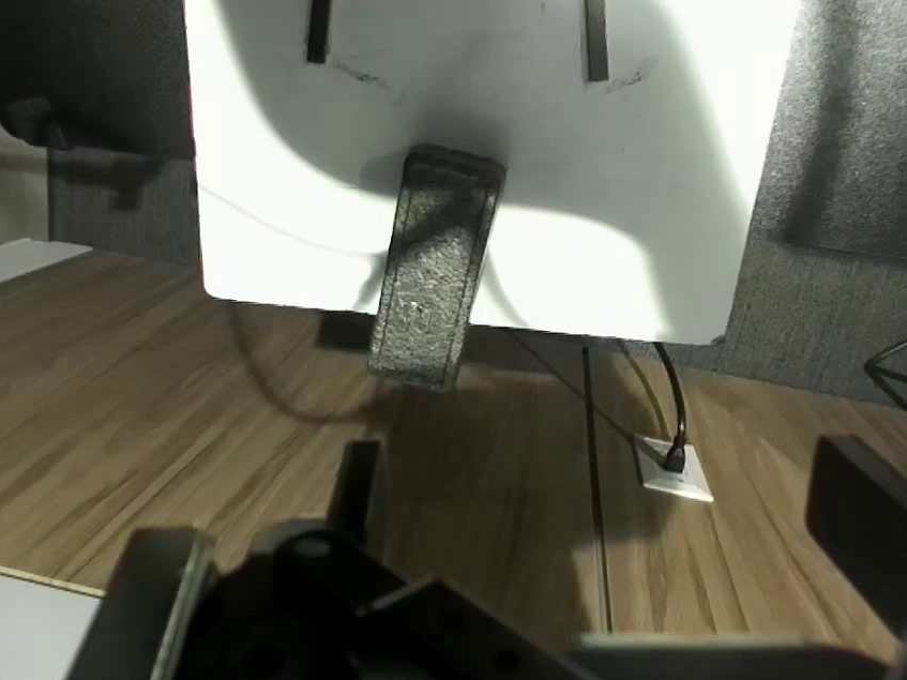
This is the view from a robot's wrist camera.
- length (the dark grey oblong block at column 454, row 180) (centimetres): 12.6
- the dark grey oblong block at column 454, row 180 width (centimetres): 4.9
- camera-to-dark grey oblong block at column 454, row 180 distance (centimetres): 38.8
